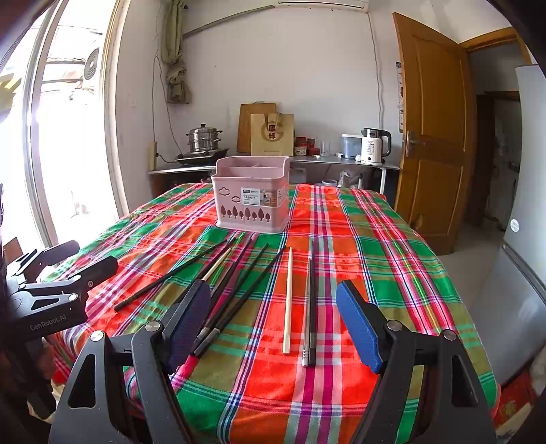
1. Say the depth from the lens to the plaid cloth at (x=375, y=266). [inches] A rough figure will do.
Roughly 12 inches from the viewpoint.
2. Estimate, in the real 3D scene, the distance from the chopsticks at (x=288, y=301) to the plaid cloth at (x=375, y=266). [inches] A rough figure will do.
roughly 6 inches
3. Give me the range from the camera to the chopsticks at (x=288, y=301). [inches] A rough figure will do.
I'd estimate 10 inches.
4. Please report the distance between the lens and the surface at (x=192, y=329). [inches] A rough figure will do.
Depth: 3 inches.
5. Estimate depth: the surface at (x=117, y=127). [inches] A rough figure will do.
Its depth is about 41 inches.
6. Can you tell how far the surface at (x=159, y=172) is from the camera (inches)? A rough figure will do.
It's about 56 inches away.
